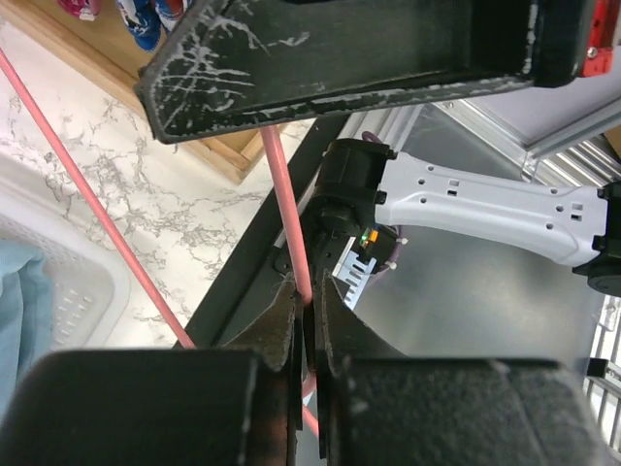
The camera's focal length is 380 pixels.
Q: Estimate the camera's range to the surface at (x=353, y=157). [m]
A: About 0.372 m
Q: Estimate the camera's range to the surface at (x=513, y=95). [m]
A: About 0.577 m
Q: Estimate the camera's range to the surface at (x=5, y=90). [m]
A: About 0.423 m
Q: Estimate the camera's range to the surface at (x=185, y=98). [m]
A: About 0.074 m
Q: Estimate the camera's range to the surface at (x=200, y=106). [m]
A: About 0.076 m
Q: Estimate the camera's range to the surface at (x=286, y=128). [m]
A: About 0.515 m
